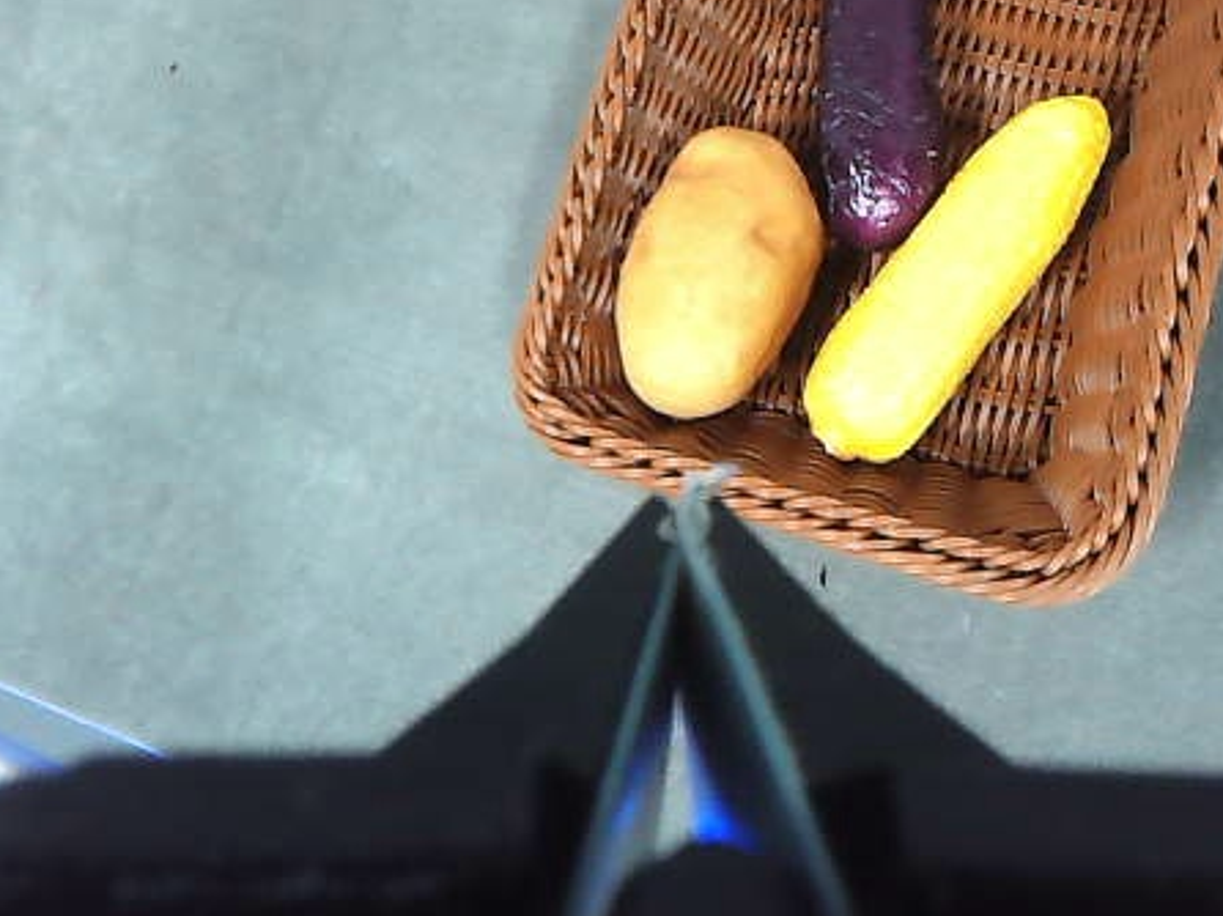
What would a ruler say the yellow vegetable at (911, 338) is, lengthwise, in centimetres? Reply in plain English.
13 cm or so.
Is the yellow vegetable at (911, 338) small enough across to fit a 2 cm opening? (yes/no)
no
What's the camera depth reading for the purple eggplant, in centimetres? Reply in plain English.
38 cm.
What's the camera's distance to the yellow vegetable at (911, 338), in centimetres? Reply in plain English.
The depth is 36 cm.
